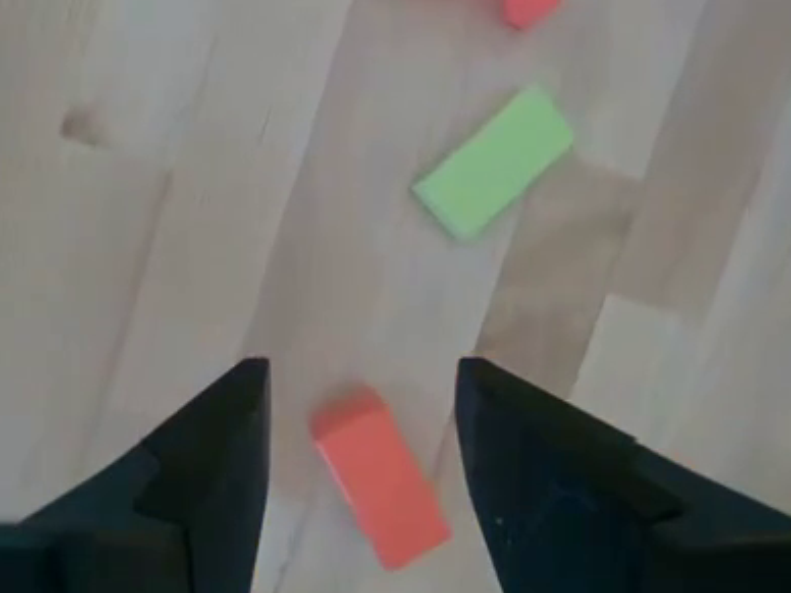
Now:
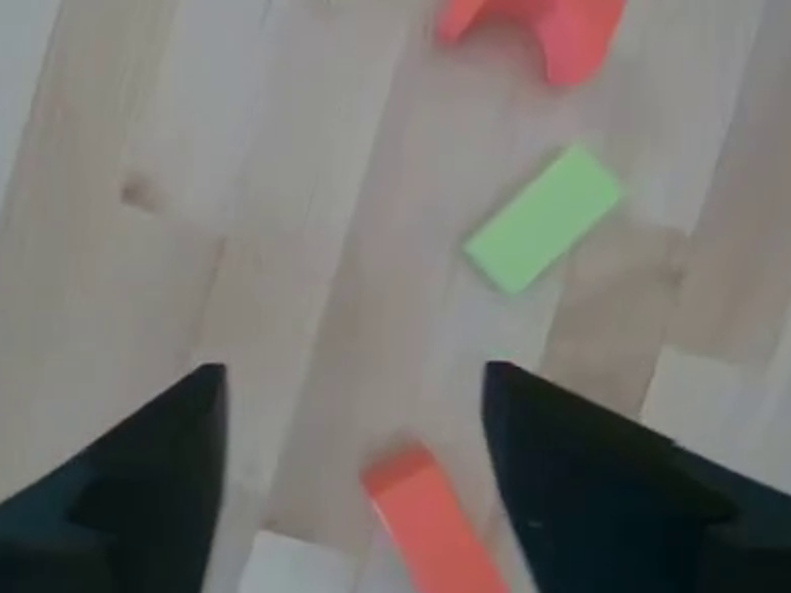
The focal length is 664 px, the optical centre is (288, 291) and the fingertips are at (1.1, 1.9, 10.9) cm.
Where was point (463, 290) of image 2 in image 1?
[415, 233]
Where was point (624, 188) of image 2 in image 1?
[578, 131]
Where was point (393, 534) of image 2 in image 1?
[338, 477]
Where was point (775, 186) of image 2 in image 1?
[722, 134]
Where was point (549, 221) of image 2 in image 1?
[502, 163]
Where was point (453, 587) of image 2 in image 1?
[396, 527]
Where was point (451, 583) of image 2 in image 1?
[394, 523]
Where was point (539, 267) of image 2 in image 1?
[491, 213]
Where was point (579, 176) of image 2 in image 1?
[534, 119]
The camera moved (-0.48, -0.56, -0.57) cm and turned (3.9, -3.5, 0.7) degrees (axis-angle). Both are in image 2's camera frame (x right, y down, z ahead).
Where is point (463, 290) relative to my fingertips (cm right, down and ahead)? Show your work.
Same point in image 1: (415, 233)
Lens distortion: small
With the camera's turn undone = (415, 233) rotated by (-3.9, 3.5, -0.7) degrees = (457, 276)
Disparity in y = 276 - 290 = -14 px
Pixels from centre = 276 - 291 = -15 px
Depth = (focal length · move down - pixels from centre · move ahead) / disparity = (664 · (-0.56) - (-15) · (-0.57)) / (-14) = (-371.84 - 8.55) / (-14) = -380.39 / (-14) = 27.2 cm
Right of the camera = (x - centre x) · depth / focal length = (463 - 288) · 27.2 / 664 = 7.2 cm
Down from the camera = (y - centre y) · depth / focal length = (290 - 291) · 27.2 / 664 = 0.0 cm
Offset = (right, down, depth) - fingertips = (7.2, 0.0, 27.2) - (1.1, 1.9, 10.9) = (6.1, -1.9, 16.3) cm
If I closed now, would that point be between the fingertips? no
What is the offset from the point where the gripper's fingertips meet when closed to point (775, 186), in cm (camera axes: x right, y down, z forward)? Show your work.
Same point in image 1: (722, 134)
Lens distortion: small
With the camera's turn undone = (722, 134) rotated by (-3.9, 3.5, -0.7) degrees = (774, 170)
Disparity in y = 170 - 186 = -16 px
Pixels from centre = 170 - 291 = -121 px
Depth = (focal length · move down - pixels from centre · move ahead) / disparity = (664 · (-0.56) - (-121) · (-0.57)) / (-16) = (-371.84 - 68.97) / (-16) = -440.81 / (-16) = 27.6 cm
Right of the camera ≈ 20.6 cm
Down from the camera ≈ -4.4 cm
Offset = (right, down, depth) - fingertips = (20.6, -4.4, 27.6) - (1.1, 1.9, 10.9) = (19.5, -6.3, 16.7) cm
If I closed now, would that point be between the fingertips? no
